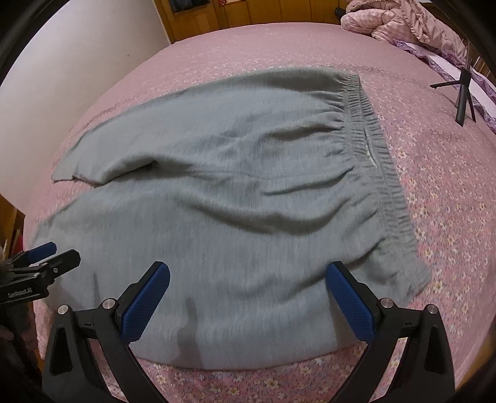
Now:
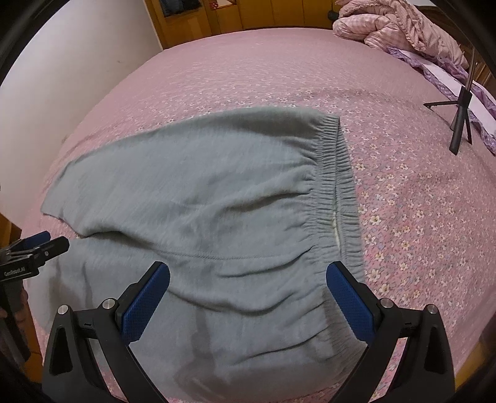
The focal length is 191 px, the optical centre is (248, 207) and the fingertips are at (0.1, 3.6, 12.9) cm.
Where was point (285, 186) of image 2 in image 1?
[320, 121]
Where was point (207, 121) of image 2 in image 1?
[238, 80]
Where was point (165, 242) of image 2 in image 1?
[205, 163]
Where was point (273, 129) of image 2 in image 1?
[301, 85]
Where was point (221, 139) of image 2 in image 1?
[253, 93]
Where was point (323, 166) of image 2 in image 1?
[350, 111]
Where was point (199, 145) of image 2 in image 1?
[232, 96]
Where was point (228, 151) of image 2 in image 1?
[262, 100]
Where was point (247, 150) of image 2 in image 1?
[280, 99]
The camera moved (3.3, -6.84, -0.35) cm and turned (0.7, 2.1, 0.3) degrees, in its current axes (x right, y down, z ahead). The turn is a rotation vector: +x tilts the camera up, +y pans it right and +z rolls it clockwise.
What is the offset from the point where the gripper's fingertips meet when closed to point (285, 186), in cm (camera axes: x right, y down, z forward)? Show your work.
Same point in image 1: (320, 121)
Lens distortion: too large to triangulate
Depth by eye ≈ 18.4 cm
Right of the camera = (x - centre x) · depth / focal length = (285 - 248) · 18.4 / 191 = 3.6 cm
Down from the camera = (y - centre y) · depth / focal length = (186 - 207) · 18.4 / 191 = -2.0 cm
From the fingertips = (right, down, depth) - fingertips = (3.6, -2.0, 18.4) - (0.1, 3.6, 12.9) = (3.5, -5.6, 5.5) cm
Between the fingers? no
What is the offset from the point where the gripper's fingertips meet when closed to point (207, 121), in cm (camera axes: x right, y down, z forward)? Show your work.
Same point in image 1: (238, 80)
Lens distortion: too large to triangulate
Depth by eye ≈ 24.6 cm
Right of the camera ≈ -5.8 cm
Down from the camera ≈ -12.1 cm
From the fingertips = (right, down, depth) - fingertips = (-5.8, -12.1, 24.6) - (0.1, 3.6, 12.9) = (-5.9, -15.7, 11.7) cm
Between the fingers? no
